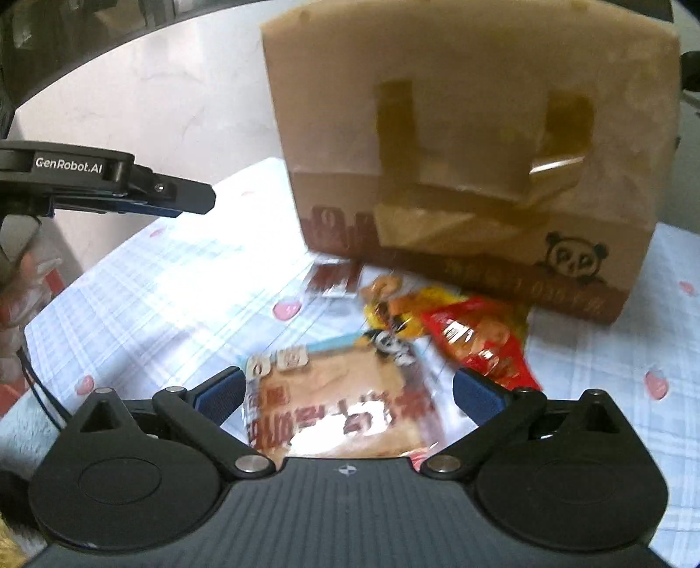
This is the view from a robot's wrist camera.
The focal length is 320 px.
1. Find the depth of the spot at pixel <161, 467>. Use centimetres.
4.9
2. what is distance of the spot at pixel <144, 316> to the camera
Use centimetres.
28.7
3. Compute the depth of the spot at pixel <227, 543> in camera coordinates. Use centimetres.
3.5
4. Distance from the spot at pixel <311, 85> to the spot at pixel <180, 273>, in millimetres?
248
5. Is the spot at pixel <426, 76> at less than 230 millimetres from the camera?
yep
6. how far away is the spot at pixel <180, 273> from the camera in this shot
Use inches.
13.4
